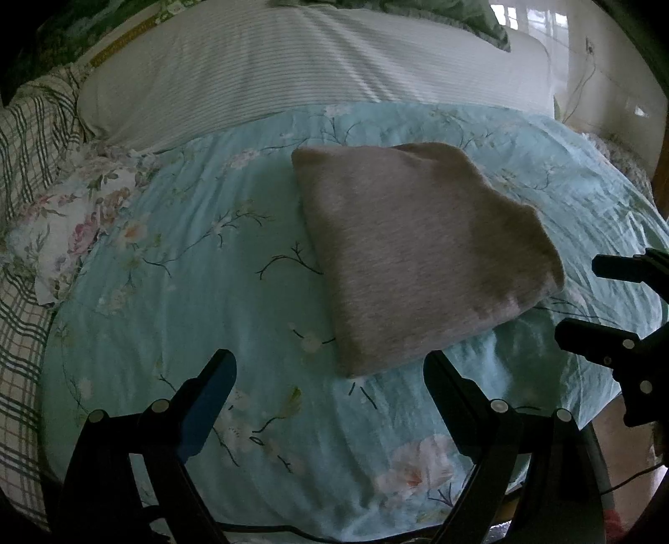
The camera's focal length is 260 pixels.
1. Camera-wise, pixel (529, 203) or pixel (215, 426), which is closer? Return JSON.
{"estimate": "pixel (215, 426)"}
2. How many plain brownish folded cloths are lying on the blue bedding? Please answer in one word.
One
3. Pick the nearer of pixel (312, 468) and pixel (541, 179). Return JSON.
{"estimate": "pixel (312, 468)"}
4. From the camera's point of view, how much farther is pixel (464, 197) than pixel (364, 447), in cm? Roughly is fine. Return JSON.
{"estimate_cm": 8}
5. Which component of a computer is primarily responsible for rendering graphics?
The graphics processing unit (GPU).
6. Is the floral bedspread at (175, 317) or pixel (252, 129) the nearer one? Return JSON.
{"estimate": "floral bedspread at (175, 317)"}
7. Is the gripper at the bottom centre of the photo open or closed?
The gripper at the bottom centre is open.
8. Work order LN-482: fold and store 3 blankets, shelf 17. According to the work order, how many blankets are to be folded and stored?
The work order calls for 3 blankets to be folded and stored.
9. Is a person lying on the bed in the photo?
No, nobody is.
